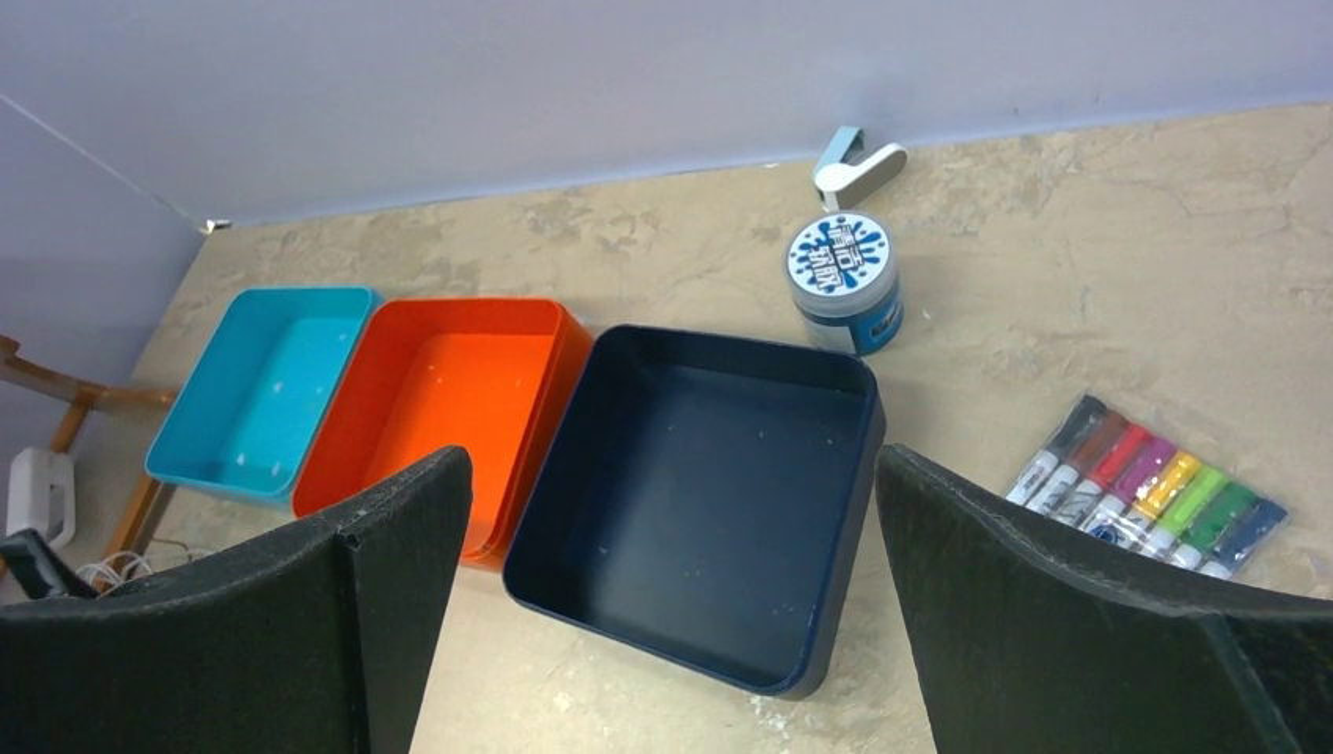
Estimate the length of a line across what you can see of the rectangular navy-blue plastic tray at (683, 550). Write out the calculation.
Real size ~ 19.5 cm
Edge pixels: (653, 652), (762, 342)
Size in pixels = sqrt((762 - 653)**2 + (652 - 342)**2) = 329 px
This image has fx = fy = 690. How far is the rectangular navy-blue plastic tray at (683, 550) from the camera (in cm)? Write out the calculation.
Depth = focal length * real size / size in pixels = 690 * 19.5 / 329 = 40.9 cm
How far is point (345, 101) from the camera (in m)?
0.579
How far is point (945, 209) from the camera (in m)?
0.463
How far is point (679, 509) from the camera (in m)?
0.434
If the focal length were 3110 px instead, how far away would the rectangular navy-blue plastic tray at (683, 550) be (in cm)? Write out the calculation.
Depth = focal length * real size / size in pixels = 3110 * 19.5 / 329 = 184.3 cm
